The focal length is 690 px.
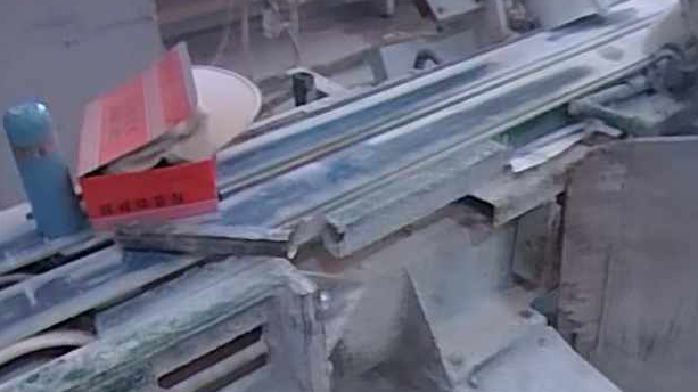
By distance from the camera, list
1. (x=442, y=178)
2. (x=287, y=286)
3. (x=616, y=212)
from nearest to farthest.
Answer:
(x=287, y=286) < (x=442, y=178) < (x=616, y=212)

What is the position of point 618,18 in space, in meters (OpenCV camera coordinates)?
(0.713, -0.468, 1.828)

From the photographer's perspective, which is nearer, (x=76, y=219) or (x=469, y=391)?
(x=76, y=219)

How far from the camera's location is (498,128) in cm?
130.0

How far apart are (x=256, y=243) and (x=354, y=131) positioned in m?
0.458

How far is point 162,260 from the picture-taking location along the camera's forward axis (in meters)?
0.992

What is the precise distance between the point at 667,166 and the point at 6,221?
3.751 feet

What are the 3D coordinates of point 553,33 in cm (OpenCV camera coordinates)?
(51.4, -40.7, 173.4)

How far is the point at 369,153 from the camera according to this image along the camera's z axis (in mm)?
1258

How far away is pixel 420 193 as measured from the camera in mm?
1118

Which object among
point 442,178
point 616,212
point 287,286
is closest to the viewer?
point 287,286

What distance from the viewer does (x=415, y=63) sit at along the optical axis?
1677 millimetres

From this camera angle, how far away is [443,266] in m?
1.241

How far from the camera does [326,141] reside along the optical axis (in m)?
1.295

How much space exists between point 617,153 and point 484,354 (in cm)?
44.3

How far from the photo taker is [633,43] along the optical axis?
5.462 ft

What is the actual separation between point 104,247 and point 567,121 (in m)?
0.884

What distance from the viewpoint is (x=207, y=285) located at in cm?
94.5

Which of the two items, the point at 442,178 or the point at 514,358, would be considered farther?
the point at 514,358

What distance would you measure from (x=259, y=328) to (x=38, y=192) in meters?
0.386

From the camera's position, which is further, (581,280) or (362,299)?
(581,280)

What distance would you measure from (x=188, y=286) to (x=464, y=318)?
1.995ft

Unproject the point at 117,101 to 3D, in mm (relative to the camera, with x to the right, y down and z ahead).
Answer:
(-380, -154, 1139)
